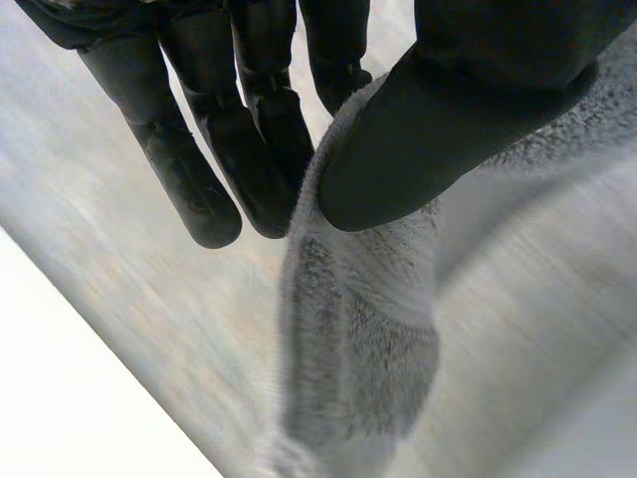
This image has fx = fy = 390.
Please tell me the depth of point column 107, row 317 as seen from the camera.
Depth: 60.6 centimeters.

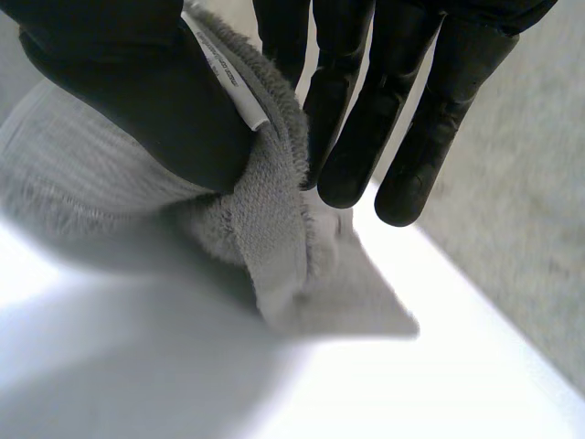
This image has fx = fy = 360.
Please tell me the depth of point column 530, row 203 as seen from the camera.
Depth: 55.0 centimeters.

